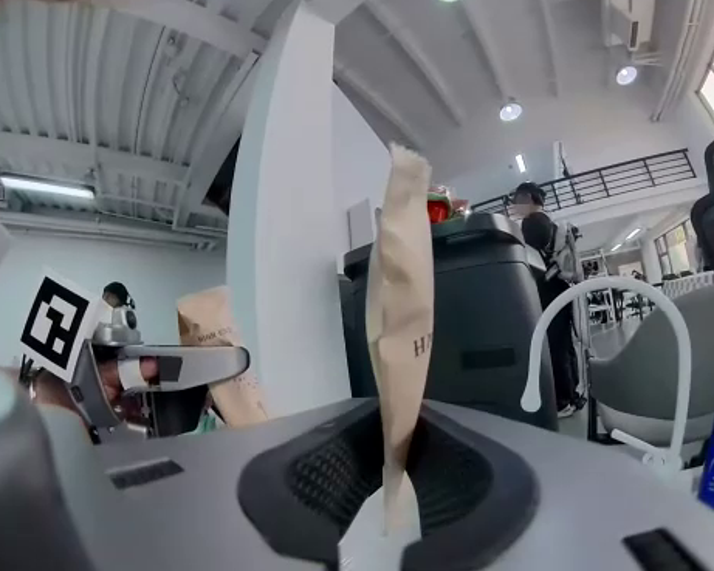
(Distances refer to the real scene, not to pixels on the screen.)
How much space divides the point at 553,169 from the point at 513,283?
19.940ft

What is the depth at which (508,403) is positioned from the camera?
0.408 meters

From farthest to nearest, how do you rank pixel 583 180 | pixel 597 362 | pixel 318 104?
1. pixel 583 180
2. pixel 318 104
3. pixel 597 362

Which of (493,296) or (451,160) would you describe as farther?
(451,160)

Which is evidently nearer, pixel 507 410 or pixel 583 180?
pixel 507 410

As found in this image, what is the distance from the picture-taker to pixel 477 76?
3497 millimetres

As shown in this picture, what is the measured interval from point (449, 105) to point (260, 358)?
6190mm

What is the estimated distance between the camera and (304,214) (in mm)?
618

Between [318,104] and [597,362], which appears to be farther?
[318,104]

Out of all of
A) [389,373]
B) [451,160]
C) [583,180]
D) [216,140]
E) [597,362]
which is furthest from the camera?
[451,160]

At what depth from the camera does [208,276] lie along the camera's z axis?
3643 mm

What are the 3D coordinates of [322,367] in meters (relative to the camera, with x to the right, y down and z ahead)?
(-0.088, 0.204, 0.575)

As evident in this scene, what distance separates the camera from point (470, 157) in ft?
16.228

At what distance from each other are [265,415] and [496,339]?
1.483 feet

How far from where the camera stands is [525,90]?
337.8 centimetres

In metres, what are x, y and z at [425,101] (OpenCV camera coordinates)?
(1.409, -4.269, 4.368)

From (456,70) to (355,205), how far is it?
433.2 centimetres

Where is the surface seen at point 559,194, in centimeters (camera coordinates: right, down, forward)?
(444.7, -208.2, 379.7)

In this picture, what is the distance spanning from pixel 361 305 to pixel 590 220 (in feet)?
18.168

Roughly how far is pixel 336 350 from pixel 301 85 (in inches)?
34.25

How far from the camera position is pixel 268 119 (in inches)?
22.25

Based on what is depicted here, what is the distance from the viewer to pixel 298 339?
542mm

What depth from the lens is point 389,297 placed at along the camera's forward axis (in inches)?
3.08
